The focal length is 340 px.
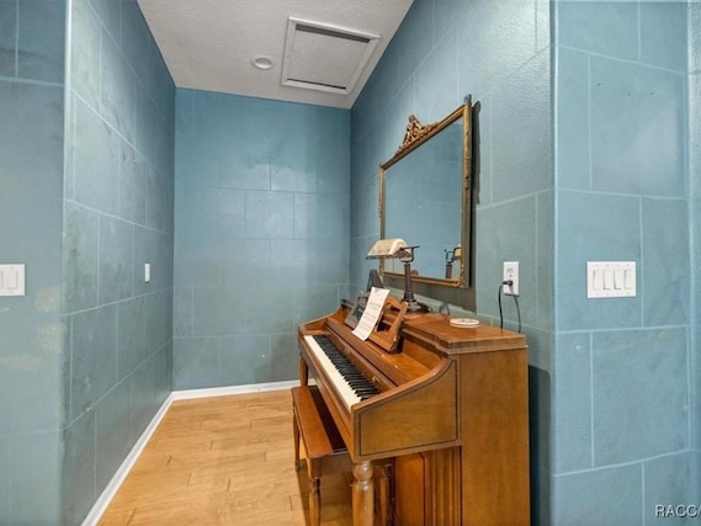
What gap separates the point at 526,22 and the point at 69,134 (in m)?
1.81

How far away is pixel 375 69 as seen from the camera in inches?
107

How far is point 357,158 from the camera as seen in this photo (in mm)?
3236

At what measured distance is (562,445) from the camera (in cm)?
113

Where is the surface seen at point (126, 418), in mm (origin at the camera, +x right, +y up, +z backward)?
(-1330, -921, -2027)

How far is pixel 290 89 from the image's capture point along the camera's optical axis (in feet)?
10.1

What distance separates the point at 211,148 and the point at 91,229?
1.81 meters

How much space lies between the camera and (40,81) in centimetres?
133

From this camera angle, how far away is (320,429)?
4.96 ft

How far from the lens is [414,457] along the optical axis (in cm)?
135

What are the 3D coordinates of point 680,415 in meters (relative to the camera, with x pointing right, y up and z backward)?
(1.24, -0.57, -1.27)

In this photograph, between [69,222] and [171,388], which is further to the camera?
[171,388]

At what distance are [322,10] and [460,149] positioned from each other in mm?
1361

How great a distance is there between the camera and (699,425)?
128 centimetres

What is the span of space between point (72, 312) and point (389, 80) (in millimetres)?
2322

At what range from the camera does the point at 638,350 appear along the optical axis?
1.23m

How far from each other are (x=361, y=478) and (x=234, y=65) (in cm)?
297

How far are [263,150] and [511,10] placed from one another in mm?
2454

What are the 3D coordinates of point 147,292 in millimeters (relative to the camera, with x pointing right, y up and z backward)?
(-1436, -209, -2412)

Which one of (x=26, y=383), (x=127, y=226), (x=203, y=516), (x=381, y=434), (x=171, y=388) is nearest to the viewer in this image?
(x=381, y=434)

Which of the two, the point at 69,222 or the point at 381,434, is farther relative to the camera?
the point at 69,222

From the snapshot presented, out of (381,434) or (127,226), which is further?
(127,226)

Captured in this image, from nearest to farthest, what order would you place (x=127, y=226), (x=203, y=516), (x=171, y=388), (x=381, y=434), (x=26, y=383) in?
(x=381, y=434) < (x=26, y=383) < (x=203, y=516) < (x=127, y=226) < (x=171, y=388)
